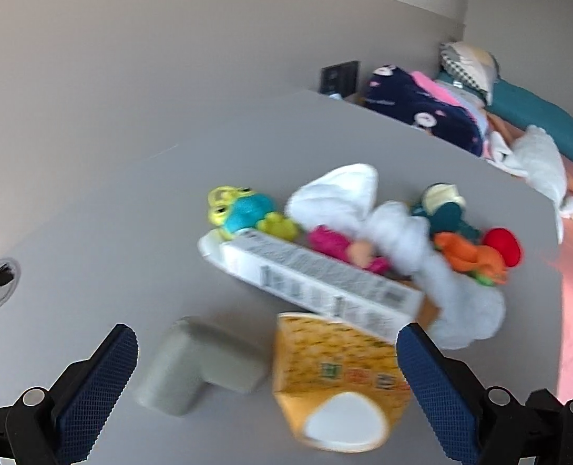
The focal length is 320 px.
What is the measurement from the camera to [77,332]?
192 mm

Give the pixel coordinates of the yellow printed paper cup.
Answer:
(338, 383)

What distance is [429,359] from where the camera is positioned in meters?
0.09

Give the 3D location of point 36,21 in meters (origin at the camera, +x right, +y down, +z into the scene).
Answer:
(-0.204, -0.182, 0.165)

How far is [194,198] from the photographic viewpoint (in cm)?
31.3

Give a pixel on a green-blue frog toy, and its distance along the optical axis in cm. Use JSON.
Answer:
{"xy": [241, 213], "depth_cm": 25.8}

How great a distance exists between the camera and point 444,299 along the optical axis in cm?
21.5

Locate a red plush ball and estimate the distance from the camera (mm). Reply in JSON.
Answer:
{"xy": [503, 247], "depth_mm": 270}

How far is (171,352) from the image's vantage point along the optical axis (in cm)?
15.4

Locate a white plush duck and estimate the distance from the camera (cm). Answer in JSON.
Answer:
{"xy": [378, 221], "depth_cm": 24.3}

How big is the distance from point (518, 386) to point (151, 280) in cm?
30.6

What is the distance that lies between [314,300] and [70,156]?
26.9 centimetres

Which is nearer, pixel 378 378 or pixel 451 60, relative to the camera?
pixel 378 378

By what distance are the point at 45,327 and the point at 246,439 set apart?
171 millimetres

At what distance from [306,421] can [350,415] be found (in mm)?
23

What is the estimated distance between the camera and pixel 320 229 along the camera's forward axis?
248mm

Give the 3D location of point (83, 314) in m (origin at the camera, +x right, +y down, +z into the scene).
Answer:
(-0.152, 0.061, 0.203)

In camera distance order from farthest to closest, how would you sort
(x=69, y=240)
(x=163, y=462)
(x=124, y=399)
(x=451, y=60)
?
1. (x=451, y=60)
2. (x=69, y=240)
3. (x=124, y=399)
4. (x=163, y=462)

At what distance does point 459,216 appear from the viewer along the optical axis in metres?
0.27

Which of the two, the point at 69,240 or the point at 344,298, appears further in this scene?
the point at 69,240

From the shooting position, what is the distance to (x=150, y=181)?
330 mm
